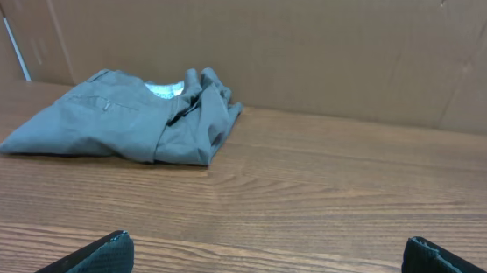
1. How far ahead of the fingertips is the grey cloth at (109, 119), measured along the gripper's pointing direction? In meters, please. Digits only.
0.307
2. Which way should I jog the tool to line it up with the grey cloth at (109, 119), left or right?
left
